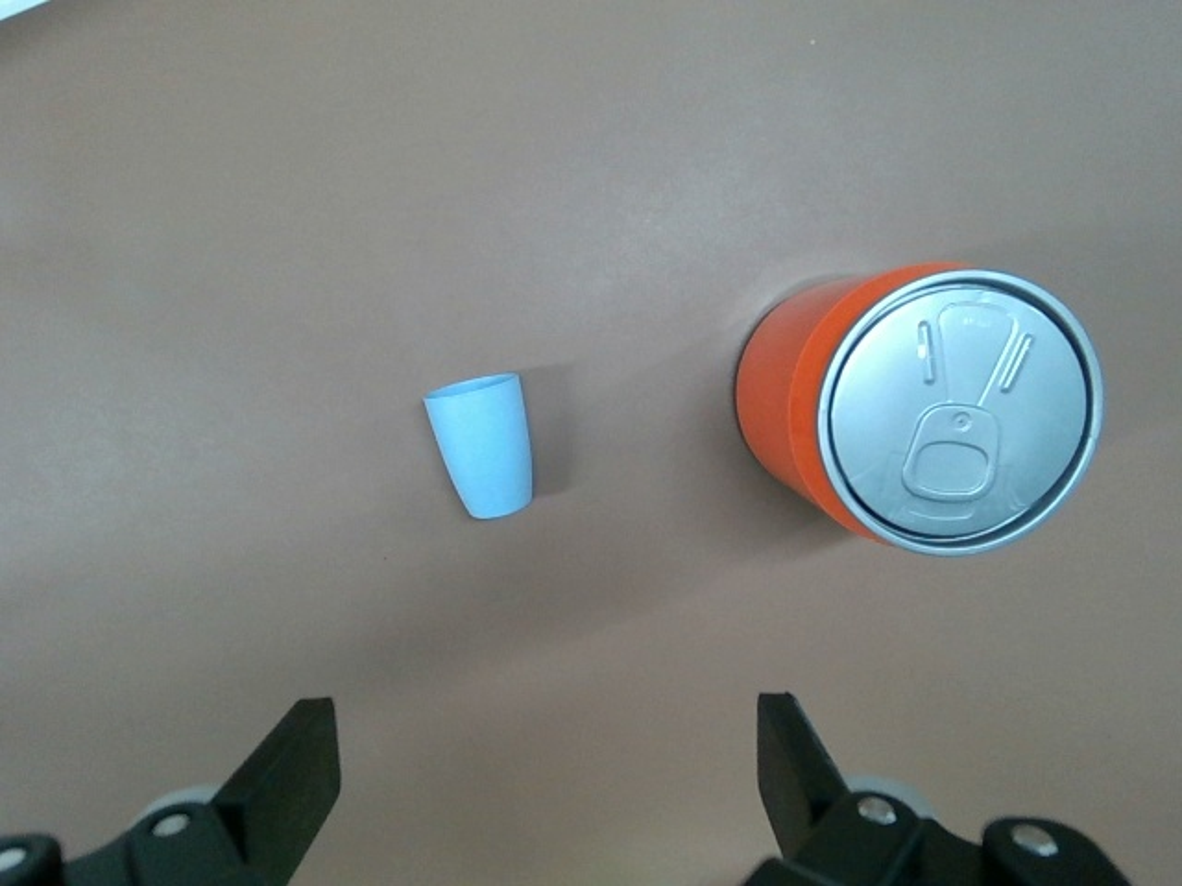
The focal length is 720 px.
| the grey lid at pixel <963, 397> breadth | 16.6 centimeters |
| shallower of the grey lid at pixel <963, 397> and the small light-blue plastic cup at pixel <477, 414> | The grey lid |
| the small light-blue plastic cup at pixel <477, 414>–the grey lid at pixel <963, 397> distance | 32.5 centimeters |
